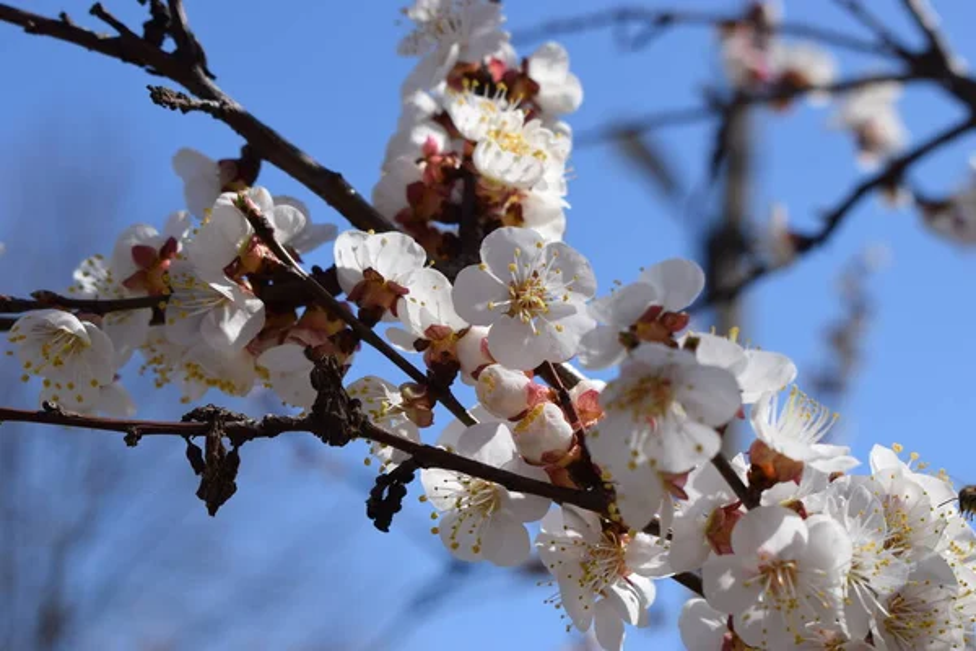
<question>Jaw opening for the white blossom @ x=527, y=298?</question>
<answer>0.026 m wide.</answer>
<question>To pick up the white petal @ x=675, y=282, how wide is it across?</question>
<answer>0.010 m, roughly.</answer>
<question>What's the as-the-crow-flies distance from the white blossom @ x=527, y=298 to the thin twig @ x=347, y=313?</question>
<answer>They're about 0.033 m apart.</answer>
